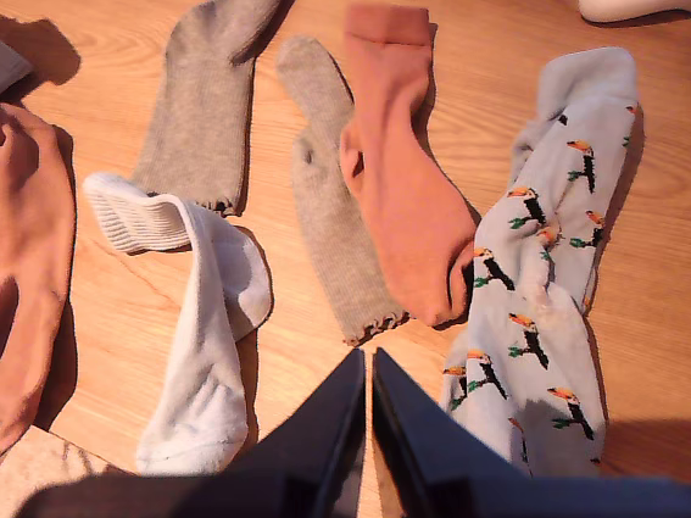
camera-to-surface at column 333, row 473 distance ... 0.082m
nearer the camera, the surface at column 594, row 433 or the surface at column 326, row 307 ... The surface at column 594, row 433
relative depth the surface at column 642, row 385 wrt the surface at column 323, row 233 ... -0.055m
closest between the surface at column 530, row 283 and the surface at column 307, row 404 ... The surface at column 307, row 404
